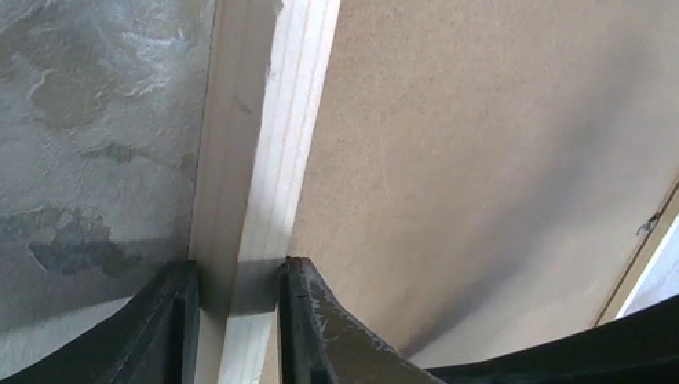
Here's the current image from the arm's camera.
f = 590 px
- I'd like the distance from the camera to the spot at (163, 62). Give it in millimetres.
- 114 millimetres or so.
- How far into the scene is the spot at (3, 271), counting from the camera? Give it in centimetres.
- 11.4 centimetres from the camera.
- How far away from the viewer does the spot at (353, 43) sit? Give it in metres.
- The depth is 0.145 metres.
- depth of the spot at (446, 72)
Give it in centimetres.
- Roughly 17.7 centimetres from the viewpoint.
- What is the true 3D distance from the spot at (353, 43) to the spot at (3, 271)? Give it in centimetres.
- ~9.4 centimetres
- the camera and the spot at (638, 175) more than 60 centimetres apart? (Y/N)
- N
